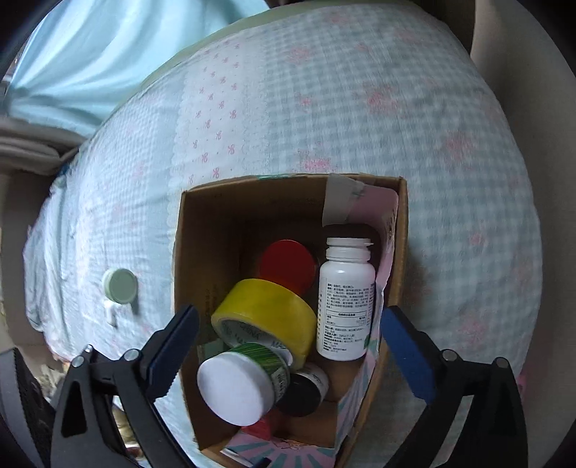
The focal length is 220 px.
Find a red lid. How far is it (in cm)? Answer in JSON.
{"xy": [288, 266], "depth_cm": 18.9}
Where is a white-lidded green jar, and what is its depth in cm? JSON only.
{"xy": [237, 385], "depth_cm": 15.0}
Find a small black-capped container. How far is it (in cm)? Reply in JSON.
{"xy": [302, 388], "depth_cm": 18.2}
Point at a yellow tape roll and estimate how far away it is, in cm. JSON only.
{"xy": [266, 317], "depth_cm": 16.1}
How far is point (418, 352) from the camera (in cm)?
6.9
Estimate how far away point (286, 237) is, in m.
0.228
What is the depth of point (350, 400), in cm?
16.8
